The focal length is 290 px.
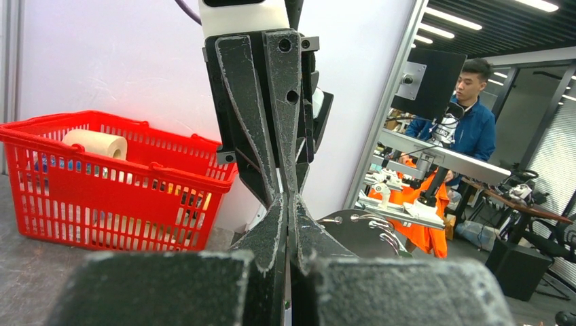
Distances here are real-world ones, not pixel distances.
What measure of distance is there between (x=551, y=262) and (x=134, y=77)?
11.860 ft

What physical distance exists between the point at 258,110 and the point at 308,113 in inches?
2.06

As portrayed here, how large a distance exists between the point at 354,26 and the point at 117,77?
680mm

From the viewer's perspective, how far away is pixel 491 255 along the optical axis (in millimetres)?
2843

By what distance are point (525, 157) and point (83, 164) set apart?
5.16 metres

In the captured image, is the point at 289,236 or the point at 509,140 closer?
the point at 289,236

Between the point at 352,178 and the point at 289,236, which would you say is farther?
the point at 352,178

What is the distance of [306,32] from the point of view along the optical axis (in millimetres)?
801

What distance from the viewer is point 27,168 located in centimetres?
56.6

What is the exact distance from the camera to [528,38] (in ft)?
13.18

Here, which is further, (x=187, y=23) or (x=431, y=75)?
(x=431, y=75)

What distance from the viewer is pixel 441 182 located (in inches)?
55.16

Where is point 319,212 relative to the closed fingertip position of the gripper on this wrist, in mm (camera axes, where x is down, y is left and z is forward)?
(138, -88, 797)

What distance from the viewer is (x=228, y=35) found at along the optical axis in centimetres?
18.9

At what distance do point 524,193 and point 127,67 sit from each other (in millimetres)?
3289

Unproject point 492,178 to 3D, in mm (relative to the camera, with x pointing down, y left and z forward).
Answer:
(45, -613, 891)

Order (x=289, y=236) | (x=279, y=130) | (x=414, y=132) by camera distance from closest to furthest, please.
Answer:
(x=289, y=236), (x=279, y=130), (x=414, y=132)

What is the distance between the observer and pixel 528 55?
14.076ft

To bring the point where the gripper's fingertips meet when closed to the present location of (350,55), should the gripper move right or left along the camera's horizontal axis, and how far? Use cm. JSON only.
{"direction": "right", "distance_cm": 16.4}

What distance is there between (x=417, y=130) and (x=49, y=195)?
1.03m

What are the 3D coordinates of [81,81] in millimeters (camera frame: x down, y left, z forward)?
(-235, 600, 826)

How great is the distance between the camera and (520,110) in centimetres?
433.3

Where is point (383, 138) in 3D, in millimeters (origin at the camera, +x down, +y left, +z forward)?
(-87, -311, 1006)

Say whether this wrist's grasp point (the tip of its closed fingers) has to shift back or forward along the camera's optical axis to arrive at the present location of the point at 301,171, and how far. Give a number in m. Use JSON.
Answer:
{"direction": "forward", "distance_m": 0.072}

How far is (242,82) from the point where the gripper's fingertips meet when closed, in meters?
0.08

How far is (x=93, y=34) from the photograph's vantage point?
31.30 inches

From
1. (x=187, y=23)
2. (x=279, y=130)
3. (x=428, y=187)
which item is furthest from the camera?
(x=428, y=187)
